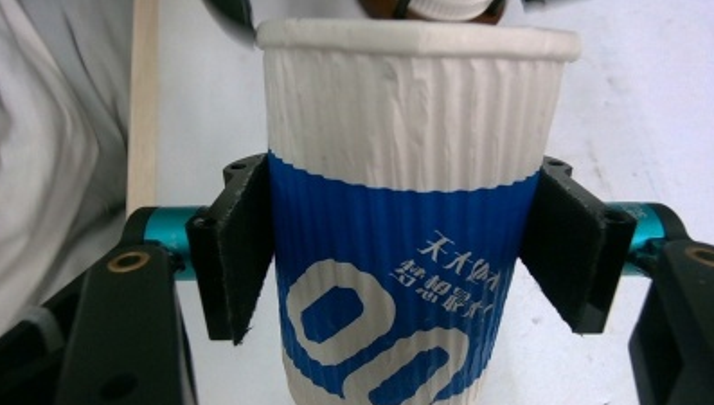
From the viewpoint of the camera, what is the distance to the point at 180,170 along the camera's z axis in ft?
0.65

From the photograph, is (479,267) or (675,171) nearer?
(479,267)

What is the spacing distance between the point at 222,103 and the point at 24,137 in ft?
0.44

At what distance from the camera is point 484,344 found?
94 mm

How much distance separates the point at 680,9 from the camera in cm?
30.8

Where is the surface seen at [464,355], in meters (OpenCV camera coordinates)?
(0.025, 0.035, 0.089)

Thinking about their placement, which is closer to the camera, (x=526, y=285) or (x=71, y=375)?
(x=71, y=375)

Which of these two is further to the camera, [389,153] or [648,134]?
[648,134]

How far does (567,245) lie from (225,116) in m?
0.18

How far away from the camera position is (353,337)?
8.5cm

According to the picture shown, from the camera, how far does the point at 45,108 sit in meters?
0.25

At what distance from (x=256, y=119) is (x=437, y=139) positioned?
167mm

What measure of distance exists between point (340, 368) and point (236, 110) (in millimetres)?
164

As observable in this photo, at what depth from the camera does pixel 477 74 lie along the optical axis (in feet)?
0.20

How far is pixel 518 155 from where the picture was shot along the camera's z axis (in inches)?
2.91

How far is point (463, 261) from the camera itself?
0.08 metres

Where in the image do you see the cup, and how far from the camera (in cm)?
[403,157], 6.7 cm

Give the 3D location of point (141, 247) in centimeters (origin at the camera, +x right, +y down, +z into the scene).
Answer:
(-4.1, 0.9, 7.5)
